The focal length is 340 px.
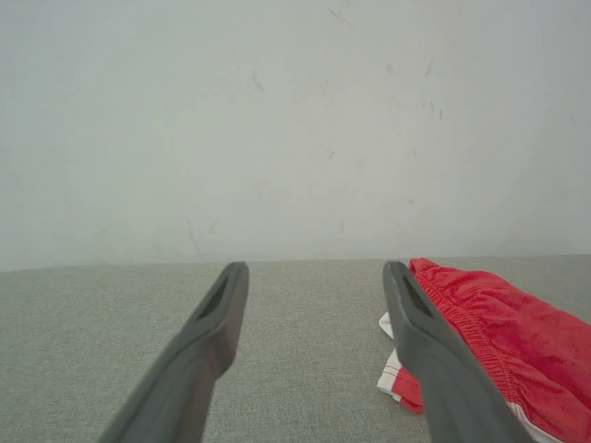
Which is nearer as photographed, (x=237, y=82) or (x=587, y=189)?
(x=237, y=82)

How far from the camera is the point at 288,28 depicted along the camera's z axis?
1.667ft

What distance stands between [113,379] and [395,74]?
53.7 cm

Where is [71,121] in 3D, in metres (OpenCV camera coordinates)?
(-0.334, -0.149, 0.541)

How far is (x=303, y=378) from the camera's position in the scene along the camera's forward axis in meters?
0.267

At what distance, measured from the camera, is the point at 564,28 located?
51.5 cm

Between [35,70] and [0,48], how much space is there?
0.162 ft

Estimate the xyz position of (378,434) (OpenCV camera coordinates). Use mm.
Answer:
(58, 149, 220)

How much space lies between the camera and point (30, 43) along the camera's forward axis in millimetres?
501

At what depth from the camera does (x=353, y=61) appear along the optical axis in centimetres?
52.7

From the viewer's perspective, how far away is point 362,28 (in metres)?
0.511

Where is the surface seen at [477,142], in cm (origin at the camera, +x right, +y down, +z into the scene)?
(32.2, -14.1, 58.0)

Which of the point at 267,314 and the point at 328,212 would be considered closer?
the point at 267,314

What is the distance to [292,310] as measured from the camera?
356mm

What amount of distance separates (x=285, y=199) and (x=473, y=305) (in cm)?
38.3

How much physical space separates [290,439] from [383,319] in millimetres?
150

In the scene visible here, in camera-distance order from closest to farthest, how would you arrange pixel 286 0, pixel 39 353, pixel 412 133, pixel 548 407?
pixel 548 407 < pixel 39 353 < pixel 286 0 < pixel 412 133

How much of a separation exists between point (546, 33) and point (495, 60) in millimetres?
94

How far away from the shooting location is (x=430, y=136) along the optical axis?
0.573 meters

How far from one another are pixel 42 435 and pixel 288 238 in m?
0.449

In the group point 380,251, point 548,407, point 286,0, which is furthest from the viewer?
point 380,251

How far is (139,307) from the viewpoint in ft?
1.209

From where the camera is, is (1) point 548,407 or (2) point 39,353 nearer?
(1) point 548,407
